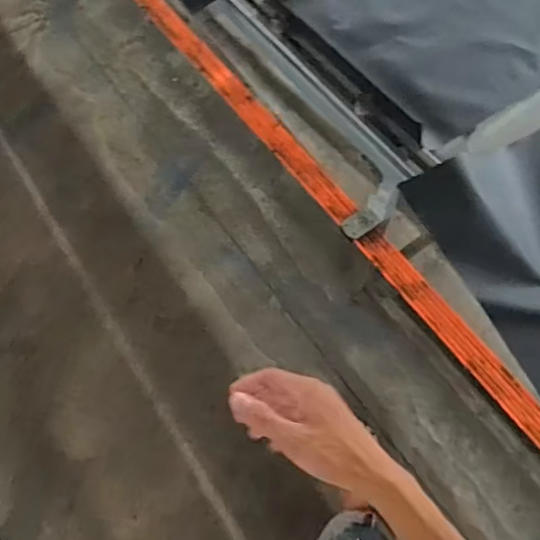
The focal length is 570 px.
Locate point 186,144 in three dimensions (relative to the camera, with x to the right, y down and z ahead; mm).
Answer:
(-274, -418, 1837)

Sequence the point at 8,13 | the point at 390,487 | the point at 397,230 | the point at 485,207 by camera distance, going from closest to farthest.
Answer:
1. the point at 390,487
2. the point at 485,207
3. the point at 397,230
4. the point at 8,13

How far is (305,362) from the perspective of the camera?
159.5 cm

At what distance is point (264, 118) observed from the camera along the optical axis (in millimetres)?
1246

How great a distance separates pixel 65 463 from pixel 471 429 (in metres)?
1.014

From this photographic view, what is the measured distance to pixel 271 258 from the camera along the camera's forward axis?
1.674 metres

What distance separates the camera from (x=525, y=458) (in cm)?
138.5

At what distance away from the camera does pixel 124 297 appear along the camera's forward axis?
164.6 cm

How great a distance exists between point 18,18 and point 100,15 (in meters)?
0.342

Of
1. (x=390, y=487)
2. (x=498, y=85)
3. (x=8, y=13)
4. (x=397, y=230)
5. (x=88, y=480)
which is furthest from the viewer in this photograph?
(x=8, y=13)

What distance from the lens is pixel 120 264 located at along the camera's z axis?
1682 millimetres

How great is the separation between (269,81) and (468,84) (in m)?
0.984

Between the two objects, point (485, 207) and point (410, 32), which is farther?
point (410, 32)

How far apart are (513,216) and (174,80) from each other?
56.73 inches

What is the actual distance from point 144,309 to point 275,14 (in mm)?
941

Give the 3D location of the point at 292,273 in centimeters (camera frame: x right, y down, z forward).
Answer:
(6.2, 0.3, 165.0)

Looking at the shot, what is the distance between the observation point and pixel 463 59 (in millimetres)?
981

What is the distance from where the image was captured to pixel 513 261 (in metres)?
0.793

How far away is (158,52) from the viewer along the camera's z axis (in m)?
1.999

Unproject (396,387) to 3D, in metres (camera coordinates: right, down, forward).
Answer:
(0.327, 0.297, 1.548)

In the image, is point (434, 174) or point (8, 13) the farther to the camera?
point (8, 13)

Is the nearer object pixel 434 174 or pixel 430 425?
pixel 434 174

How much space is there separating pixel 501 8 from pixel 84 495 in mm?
1422
